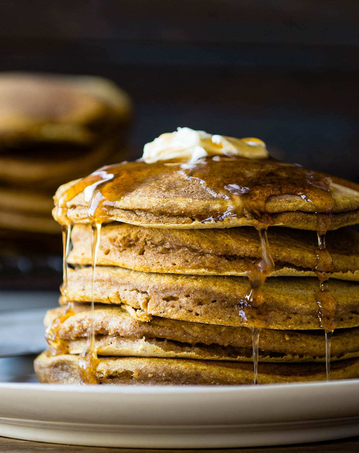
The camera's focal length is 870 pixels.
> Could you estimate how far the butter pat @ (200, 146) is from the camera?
Roughly 27.9 cm
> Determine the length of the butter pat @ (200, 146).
Roughly 4.0 cm
